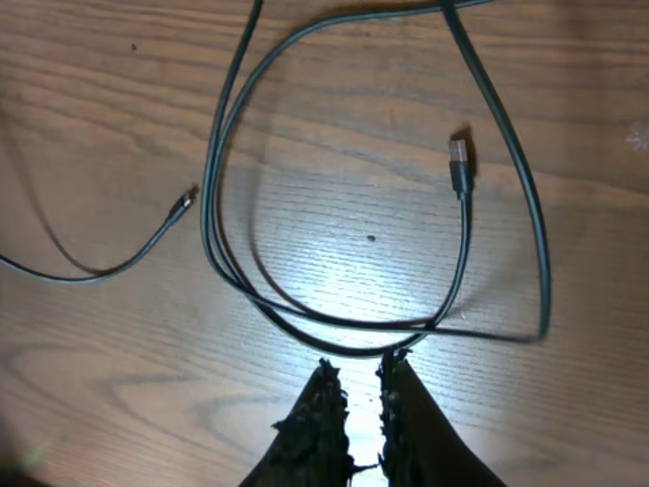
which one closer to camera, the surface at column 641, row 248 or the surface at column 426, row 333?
The surface at column 641, row 248
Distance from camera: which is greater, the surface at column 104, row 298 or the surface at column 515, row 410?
The surface at column 104, row 298
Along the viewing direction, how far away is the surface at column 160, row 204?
32.3 centimetres
